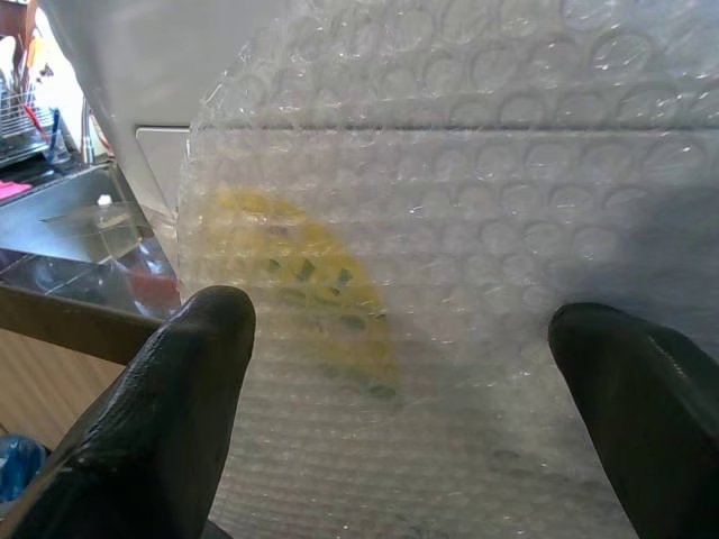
(1) Is the gap between the camera and pixel (303, 175) smaller than 17 centimetres? Answer yes or no.
Solution: Yes
(2) Is the gap between the camera and pixel (546, 502) smaller than 7 centimetres? Answer yes or no.
Solution: No
(3) Is the gap between the camera and pixel (374, 198) smaller than 4 centimetres? Answer yes or no.
Solution: No
(4) Is the gap between the camera and pixel (214, 134) smaller than 30 centimetres? Answer yes or no.
Solution: Yes
(5) Is the gap between the camera and pixel (533, 299) smaller than 6 centimetres? Answer yes or no.
Solution: No
